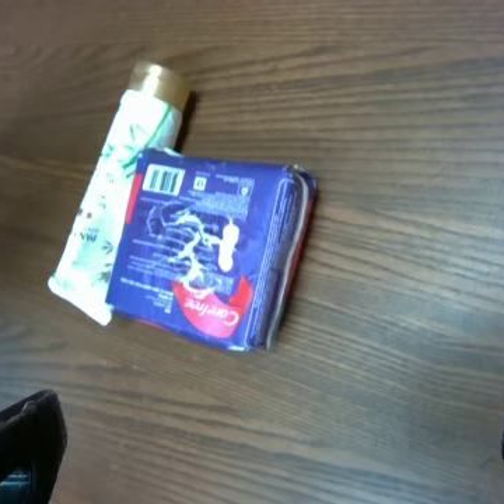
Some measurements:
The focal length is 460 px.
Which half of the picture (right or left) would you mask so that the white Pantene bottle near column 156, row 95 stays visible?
right
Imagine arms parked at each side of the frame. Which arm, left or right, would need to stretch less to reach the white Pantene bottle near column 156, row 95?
left
